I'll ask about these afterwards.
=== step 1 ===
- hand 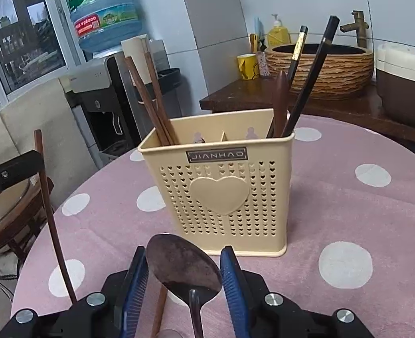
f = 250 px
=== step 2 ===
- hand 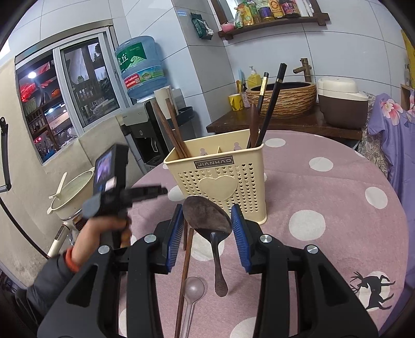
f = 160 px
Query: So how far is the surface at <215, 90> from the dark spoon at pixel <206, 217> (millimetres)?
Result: 946 mm.
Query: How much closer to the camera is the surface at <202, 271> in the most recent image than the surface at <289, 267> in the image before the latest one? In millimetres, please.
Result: 36 mm.
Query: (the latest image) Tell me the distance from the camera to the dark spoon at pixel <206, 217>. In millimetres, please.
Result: 119 mm.
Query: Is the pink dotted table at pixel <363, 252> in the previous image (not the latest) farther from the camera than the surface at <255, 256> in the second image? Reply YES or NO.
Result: YES.
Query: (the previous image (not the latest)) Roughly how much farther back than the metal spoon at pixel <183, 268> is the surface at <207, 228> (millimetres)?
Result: 159 mm.
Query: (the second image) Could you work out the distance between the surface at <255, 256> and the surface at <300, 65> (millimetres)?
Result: 1090 mm.
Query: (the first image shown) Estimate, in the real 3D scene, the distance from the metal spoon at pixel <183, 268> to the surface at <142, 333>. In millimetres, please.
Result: 169 mm.
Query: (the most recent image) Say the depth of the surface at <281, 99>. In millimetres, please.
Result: 580 mm.
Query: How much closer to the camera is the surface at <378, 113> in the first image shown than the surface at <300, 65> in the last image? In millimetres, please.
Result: 174 mm.
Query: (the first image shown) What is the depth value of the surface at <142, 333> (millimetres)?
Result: 213 mm.
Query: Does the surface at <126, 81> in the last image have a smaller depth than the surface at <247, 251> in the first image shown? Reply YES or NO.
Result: NO.
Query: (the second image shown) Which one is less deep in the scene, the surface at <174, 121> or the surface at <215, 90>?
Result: The surface at <174, 121>.
